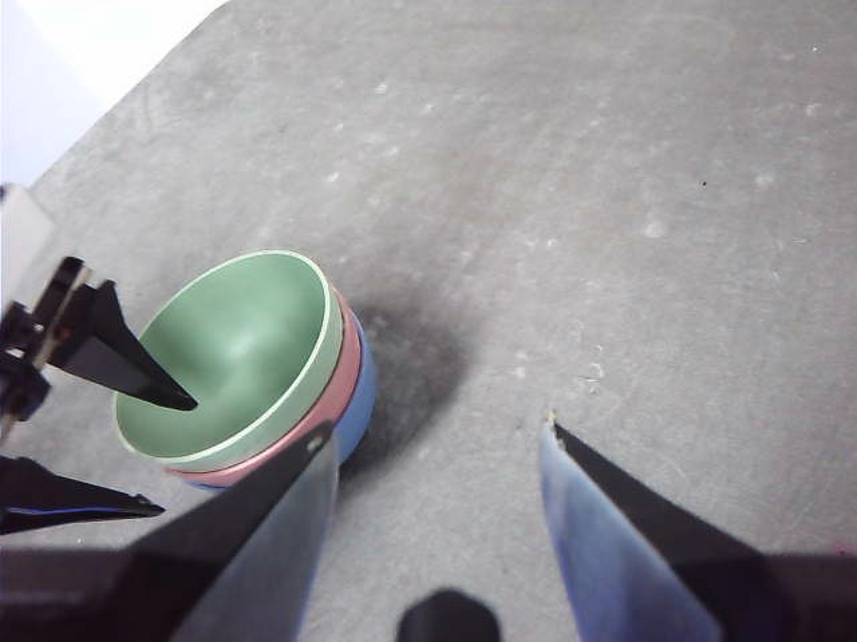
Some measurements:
How far past the fingertips, in the pointing direction, is the green bowl at (243, 341)?
[1] 29.2cm
[2] 13.5cm

1

Estimate how far the green bowl at (243, 341) sits to the left or right of the gripper tips.
[1] right 14.3cm
[2] left 14.3cm

2

